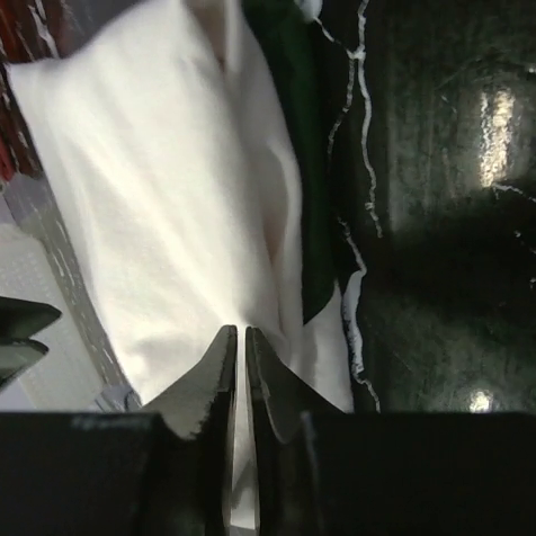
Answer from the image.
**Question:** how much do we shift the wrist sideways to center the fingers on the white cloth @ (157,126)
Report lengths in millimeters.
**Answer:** Left by 25 mm.

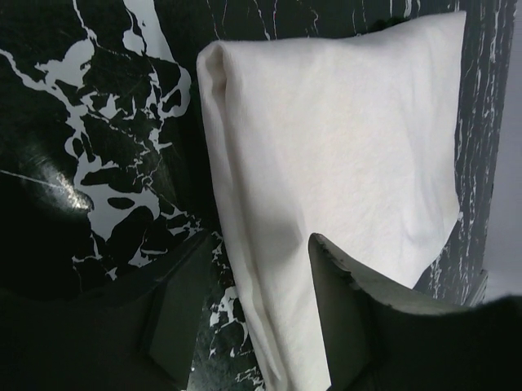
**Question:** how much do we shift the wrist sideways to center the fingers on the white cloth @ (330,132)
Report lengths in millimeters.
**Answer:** Right by 34 mm.

